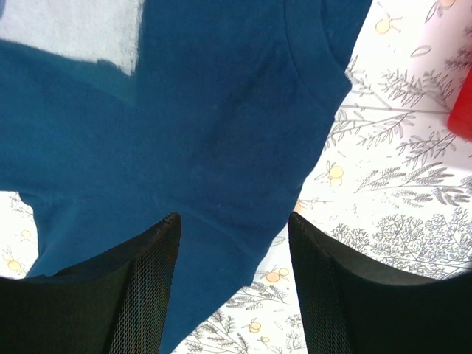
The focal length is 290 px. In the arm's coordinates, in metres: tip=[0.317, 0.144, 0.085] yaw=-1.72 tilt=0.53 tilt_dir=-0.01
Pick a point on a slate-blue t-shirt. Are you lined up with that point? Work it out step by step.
Slate-blue t-shirt: at (210, 136)
Spot straight below the gripper: (242, 173)
Gap right in the image: about -0.022 m
Gap up in the image: about 0.027 m
Image right, in the arm's axes = (cos(yaw), sin(yaw)) = (cos(-1.72), sin(-1.72)) = (-0.149, -0.989)
Image up, in the arm's axes = (-sin(yaw), cos(yaw)) = (0.989, -0.149)
Move = gap right * image right + gap up * image up = -0.022 * (-0.149, -0.989) + 0.027 * (0.989, -0.149) = (0.030, 0.018) m
New position = tip + move = (0.317, 0.144) + (0.030, 0.018) = (0.347, 0.162) m
Distance to move = sqrt(0.030^2 + 0.018^2) = 0.035 m
Lined up (within 0.02 m)? 0.035 >= 0.02, so no
